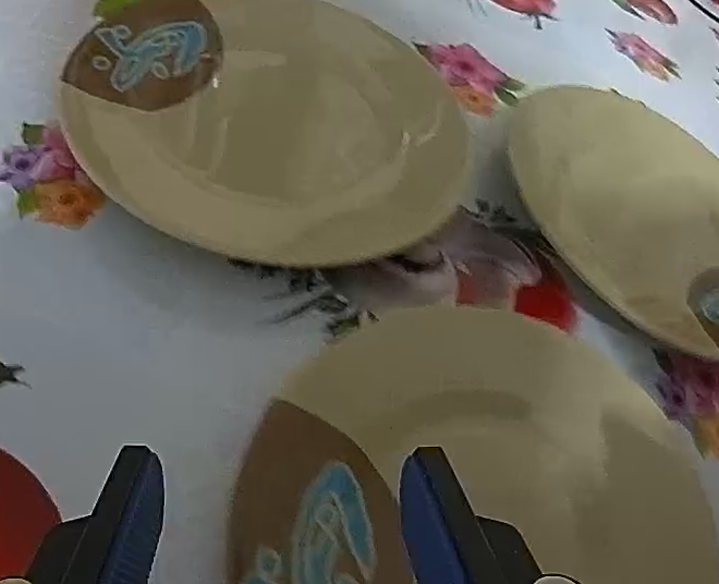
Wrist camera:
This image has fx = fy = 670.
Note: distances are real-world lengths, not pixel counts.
Going straight from the spot at pixel <644, 248> to the spot at pixel <319, 537> covers 18.1 cm.
The spot at pixel <618, 224> is at a depth of 26.2 cm.
From the viewpoint of this photo, the spot at pixel <413, 434> is 18.2 cm away.
From where the picture was taken, the spot at pixel <319, 537> is about 15.5 cm away.
